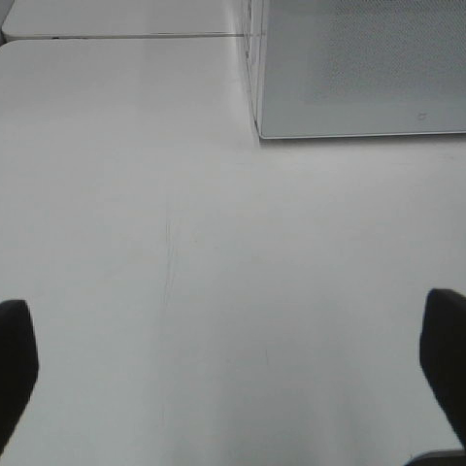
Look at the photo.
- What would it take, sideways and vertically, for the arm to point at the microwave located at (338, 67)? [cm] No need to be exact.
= right: 11 and up: 4
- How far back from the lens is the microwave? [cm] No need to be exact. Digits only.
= 49
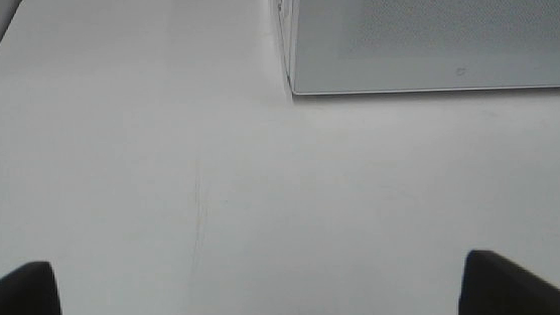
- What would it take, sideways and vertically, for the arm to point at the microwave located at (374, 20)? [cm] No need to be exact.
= right: 11 and up: 4
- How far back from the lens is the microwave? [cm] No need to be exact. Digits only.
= 49
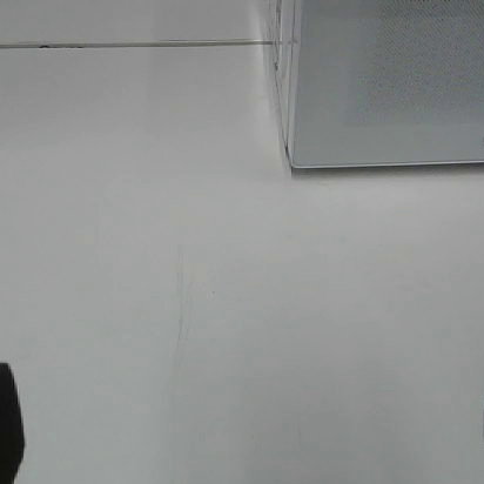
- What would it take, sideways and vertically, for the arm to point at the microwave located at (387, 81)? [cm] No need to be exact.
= right: 11 and up: 4
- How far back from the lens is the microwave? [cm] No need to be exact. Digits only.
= 49
